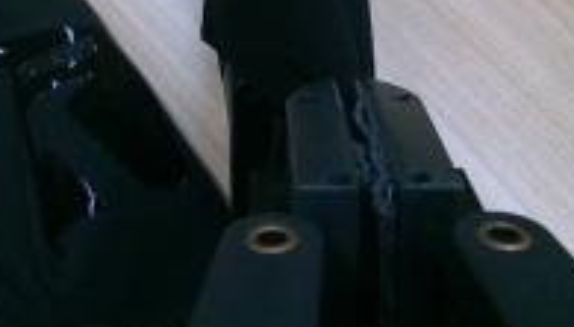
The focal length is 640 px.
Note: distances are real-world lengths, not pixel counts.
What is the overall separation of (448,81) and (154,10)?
0.380ft

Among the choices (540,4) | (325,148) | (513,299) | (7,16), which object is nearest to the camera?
(513,299)

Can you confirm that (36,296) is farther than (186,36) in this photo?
No

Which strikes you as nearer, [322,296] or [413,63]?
[322,296]

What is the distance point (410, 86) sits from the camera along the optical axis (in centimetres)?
24.3

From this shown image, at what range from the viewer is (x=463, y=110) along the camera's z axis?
244 mm

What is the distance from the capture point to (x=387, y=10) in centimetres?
25.1

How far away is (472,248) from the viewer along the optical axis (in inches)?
2.72

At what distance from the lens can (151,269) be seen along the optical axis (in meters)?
0.195

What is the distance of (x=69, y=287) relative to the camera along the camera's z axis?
0.625 feet

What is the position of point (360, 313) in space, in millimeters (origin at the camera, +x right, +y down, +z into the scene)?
(9, 19, 83)

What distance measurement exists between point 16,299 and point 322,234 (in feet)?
0.460

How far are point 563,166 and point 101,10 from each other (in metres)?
0.184

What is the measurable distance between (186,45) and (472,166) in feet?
0.375

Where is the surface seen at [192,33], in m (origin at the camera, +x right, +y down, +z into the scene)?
(-0.035, -0.048, 0.235)

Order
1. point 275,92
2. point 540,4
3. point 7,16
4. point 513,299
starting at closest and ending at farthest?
point 513,299 < point 275,92 < point 7,16 < point 540,4

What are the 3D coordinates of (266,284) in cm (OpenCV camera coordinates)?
(-0.2, 1.2, 6.5)

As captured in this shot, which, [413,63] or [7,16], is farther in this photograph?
[413,63]

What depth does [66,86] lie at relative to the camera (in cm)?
20.6

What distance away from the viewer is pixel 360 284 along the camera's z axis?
8.1 cm

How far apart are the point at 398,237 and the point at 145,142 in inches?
5.60

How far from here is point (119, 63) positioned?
21.6 cm
